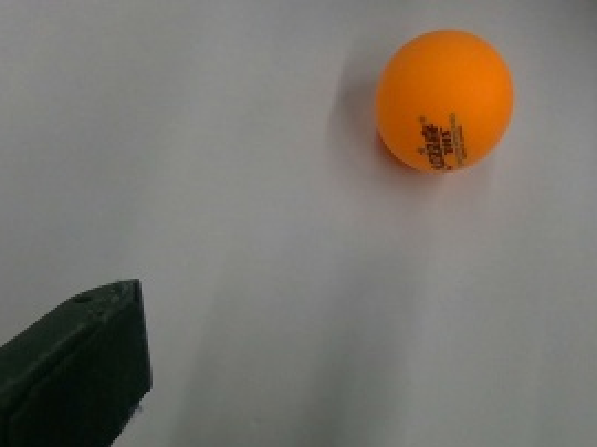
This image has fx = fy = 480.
Quick check: width of the orange ball at [445, 85]? Tell me briefly.
Answer:
Around 1.5 inches across.
